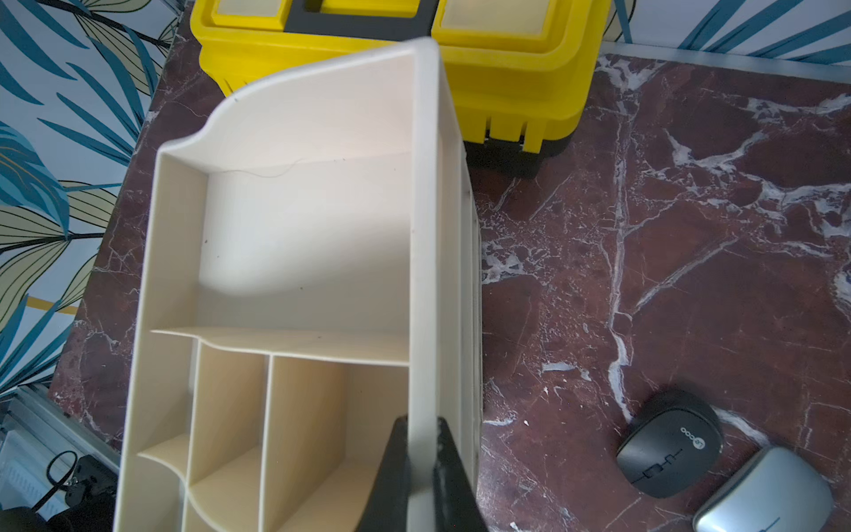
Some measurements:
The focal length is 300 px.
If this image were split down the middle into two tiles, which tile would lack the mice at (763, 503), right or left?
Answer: left
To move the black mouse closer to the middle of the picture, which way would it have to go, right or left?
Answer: left
